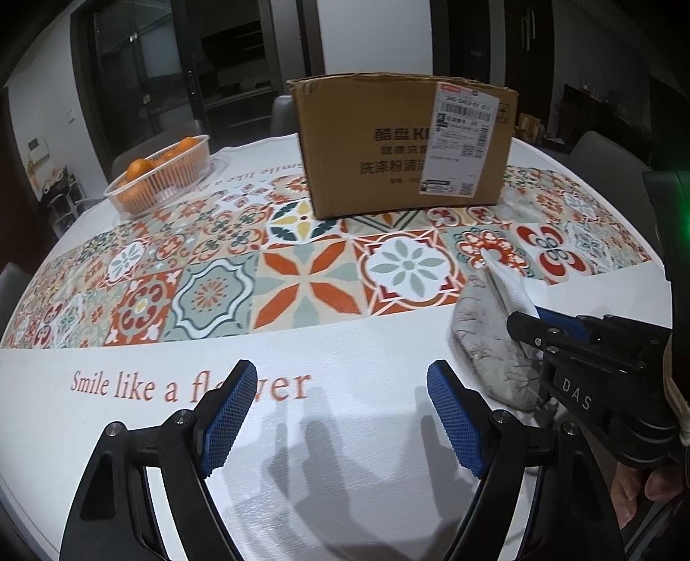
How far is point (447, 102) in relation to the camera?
0.184 m

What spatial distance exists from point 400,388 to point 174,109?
3616 mm

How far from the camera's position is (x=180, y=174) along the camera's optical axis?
1.249 ft

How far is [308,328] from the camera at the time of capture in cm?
19.0

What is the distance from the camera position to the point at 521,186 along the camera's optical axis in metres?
0.326

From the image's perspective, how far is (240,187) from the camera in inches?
14.82

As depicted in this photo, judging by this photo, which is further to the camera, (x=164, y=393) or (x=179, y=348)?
(x=179, y=348)

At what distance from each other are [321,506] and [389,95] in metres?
0.300

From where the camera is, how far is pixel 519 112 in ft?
5.422

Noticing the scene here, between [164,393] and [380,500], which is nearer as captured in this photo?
[380,500]

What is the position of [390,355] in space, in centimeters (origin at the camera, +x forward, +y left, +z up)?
(16.9, -3.2, -4.1)

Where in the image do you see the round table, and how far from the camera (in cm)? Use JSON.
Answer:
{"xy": [345, 358], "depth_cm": 17.1}

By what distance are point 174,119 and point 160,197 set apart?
3.021 m

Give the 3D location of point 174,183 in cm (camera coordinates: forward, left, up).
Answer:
(38.0, 30.2, 19.9)

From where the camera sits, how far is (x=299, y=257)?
243mm

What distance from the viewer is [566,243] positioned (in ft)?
0.756

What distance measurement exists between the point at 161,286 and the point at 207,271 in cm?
6.0

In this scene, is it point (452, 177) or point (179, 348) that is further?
point (452, 177)

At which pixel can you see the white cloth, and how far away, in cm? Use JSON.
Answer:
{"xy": [510, 284], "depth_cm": 15.4}
